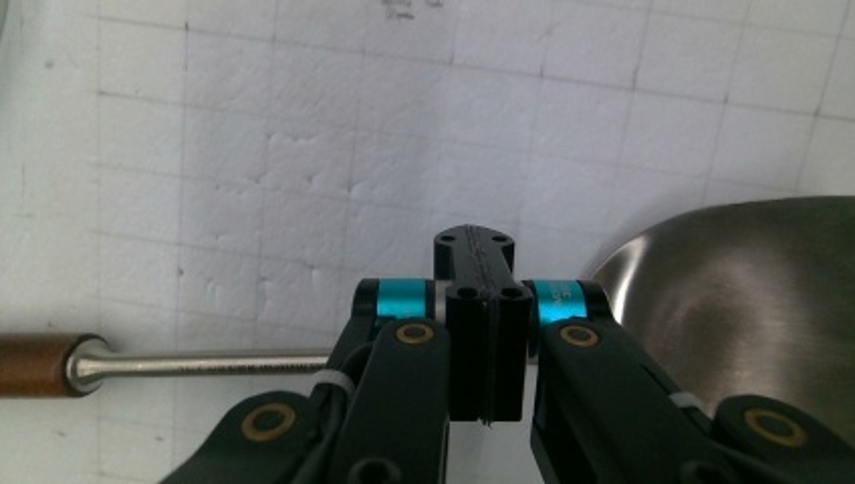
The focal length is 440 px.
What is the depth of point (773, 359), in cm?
10.7
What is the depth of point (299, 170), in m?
0.12
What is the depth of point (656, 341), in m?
0.11
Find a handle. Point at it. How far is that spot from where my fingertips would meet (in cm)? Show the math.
Where the fingertips would meet: at (465, 270), depth ≈ 11.4 cm
Handle: at (33, 353), depth ≈ 11.4 cm
Ahead = object depth - fingertip depth = 11.4 - 11.4 = 0.0 cm
Right of the fingertips ≈ -11.3 cm
Down from the fingertips ≈ 2.2 cm
Distance = √(ahead² + right² + down²) = √(0.0² + (-11.3)² + 2.2²) = 11.5 cm
